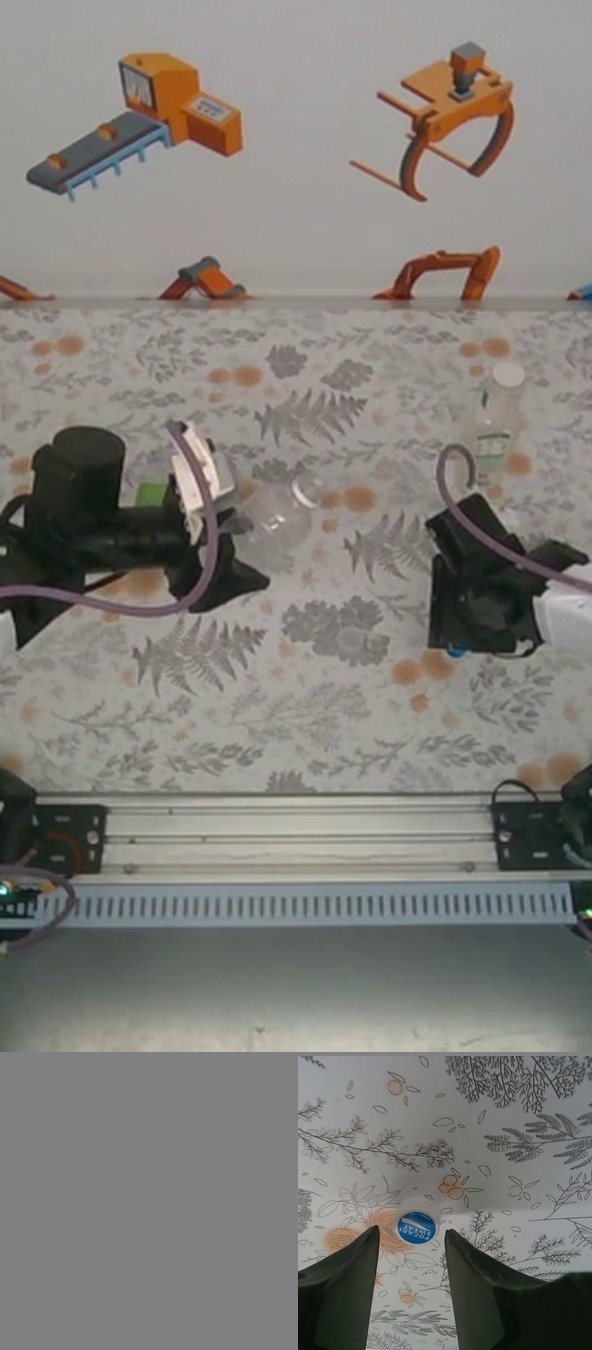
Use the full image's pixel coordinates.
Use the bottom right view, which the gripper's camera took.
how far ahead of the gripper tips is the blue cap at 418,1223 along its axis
0.2 in
